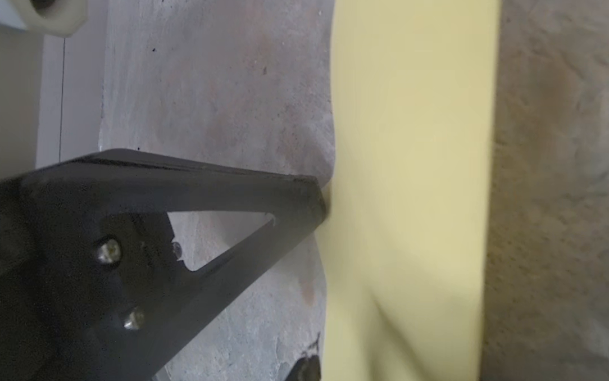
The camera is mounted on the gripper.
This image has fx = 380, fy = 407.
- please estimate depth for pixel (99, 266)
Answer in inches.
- It's roughly 5.1in from the lens.
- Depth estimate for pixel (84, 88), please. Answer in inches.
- Roughly 26.0in from the viewpoint.
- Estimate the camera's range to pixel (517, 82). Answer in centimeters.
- That's 7.8cm.
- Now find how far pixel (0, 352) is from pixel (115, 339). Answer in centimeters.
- I get 2.6cm.
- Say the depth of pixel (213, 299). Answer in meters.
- About 0.145m.
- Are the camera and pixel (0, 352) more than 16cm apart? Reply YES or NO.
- NO
